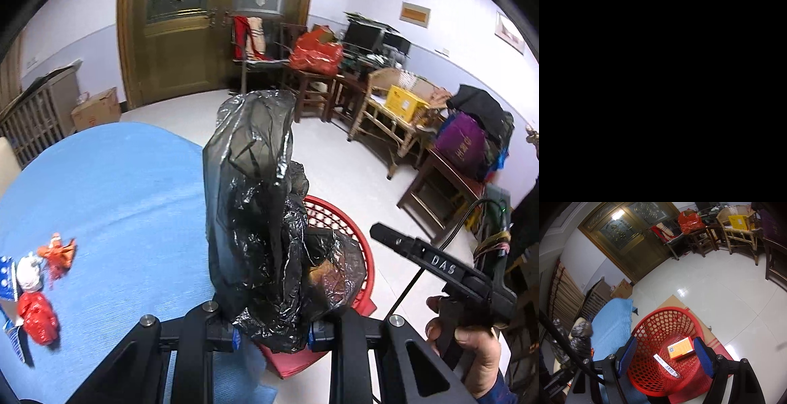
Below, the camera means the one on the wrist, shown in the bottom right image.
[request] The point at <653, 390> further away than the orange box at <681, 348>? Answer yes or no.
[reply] no
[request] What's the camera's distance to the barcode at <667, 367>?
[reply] Measured from the camera, the barcode at <667, 367> is 26.1 cm away.
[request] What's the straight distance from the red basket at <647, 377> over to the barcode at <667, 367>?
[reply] The 3D distance between the red basket at <647, 377> and the barcode at <667, 367> comes to 7.0 cm.
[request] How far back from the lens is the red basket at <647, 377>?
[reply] The red basket at <647, 377> appears at a camera distance of 23.2 cm.
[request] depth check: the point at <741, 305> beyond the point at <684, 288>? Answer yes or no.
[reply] no
